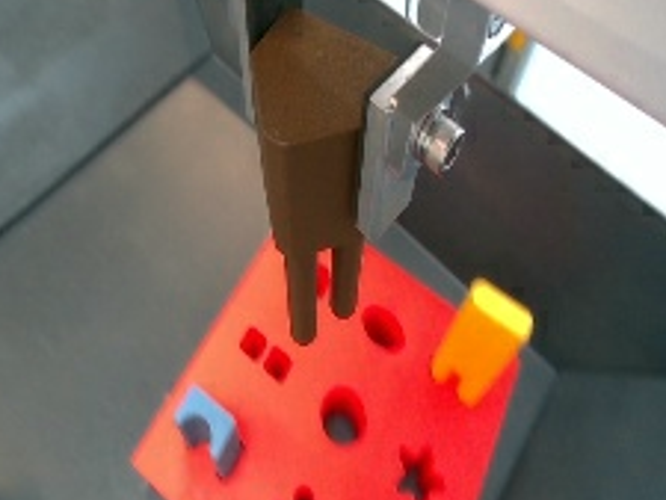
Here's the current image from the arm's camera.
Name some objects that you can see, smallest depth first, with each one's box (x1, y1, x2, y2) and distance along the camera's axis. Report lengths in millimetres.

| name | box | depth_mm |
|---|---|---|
| yellow plastic block | [432, 278, 533, 405] | 306 |
| blue arch block | [175, 388, 243, 476] | 319 |

